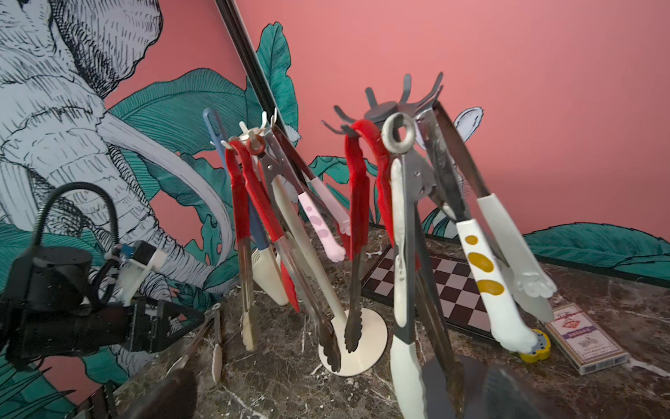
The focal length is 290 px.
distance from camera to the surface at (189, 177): 78.4 cm
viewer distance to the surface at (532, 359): 41.9 cm
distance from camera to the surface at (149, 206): 72.8 cm
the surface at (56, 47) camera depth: 57.9 cm
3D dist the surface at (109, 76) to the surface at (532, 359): 95.1 cm
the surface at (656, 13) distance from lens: 35.5 cm
